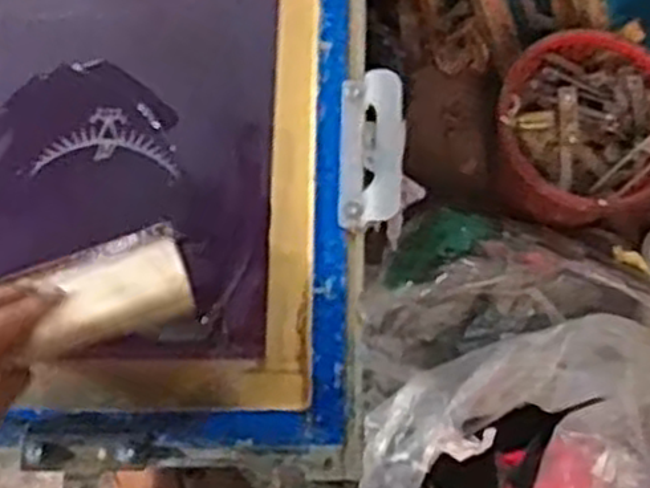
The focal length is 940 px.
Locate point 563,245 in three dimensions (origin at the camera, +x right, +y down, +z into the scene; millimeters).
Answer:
(346, 2, 1359)

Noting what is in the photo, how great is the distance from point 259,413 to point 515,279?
63.2cm

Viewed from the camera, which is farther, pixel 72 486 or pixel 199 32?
pixel 199 32

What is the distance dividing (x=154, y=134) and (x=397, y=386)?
569mm

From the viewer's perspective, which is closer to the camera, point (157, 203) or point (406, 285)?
point (157, 203)

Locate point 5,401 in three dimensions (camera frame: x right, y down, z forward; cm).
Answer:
(-19.8, 9.6, 60.4)

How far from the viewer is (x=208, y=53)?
747 millimetres

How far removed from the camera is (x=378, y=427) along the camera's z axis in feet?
3.864

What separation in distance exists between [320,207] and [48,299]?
208mm

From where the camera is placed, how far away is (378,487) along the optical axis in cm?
118.1

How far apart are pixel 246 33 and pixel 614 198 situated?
0.661 meters

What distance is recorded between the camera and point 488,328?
1.252 meters

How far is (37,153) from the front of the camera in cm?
72.7

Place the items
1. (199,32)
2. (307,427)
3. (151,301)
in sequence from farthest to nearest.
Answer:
(199,32) → (307,427) → (151,301)

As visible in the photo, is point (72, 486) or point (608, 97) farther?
point (608, 97)

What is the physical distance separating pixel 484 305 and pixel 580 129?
270mm

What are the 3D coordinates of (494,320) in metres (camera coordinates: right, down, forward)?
(0.224, 0.100, 1.252)

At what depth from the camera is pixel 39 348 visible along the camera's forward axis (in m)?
0.611

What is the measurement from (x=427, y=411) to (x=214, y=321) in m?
0.508

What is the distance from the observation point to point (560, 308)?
1.222 metres

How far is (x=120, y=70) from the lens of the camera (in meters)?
0.743

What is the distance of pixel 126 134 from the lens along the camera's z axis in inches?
28.91

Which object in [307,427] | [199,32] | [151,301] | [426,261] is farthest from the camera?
[426,261]
